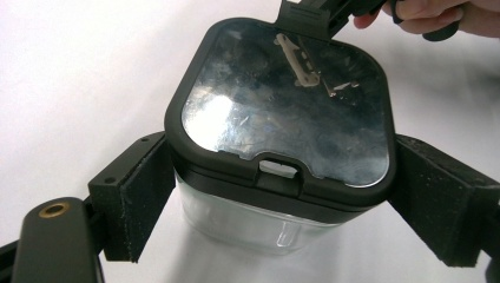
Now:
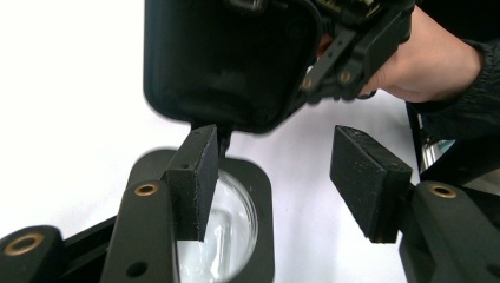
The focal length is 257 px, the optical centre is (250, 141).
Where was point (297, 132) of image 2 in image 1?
hidden
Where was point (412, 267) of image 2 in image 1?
on the gripper
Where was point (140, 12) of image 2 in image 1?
out of view
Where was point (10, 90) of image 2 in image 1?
[66, 45]
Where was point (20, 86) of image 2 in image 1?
[75, 42]
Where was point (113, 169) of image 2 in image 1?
hidden
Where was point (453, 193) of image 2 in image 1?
on the gripper
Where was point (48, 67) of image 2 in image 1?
[101, 25]
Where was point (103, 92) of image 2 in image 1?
[155, 46]
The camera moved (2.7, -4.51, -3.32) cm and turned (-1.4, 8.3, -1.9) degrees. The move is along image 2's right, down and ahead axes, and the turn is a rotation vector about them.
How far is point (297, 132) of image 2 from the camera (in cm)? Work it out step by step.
In image 1: hidden, so can't triangulate
Depth by eye ≈ 28.0 cm
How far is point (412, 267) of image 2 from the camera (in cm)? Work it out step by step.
In image 1: it moves with the camera, so can't triangulate
Depth by eye ≈ 6.8 cm
